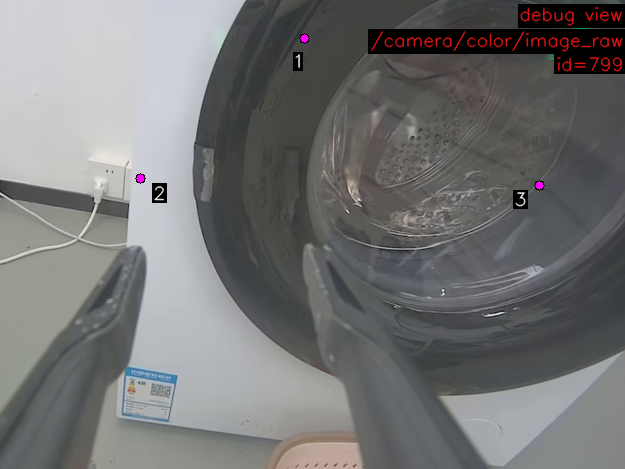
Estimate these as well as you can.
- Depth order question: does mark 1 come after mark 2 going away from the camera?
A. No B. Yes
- A.
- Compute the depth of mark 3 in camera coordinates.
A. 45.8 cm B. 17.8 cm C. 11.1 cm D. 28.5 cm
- A.
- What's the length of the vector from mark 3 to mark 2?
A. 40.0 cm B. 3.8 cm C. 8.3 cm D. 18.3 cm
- A.
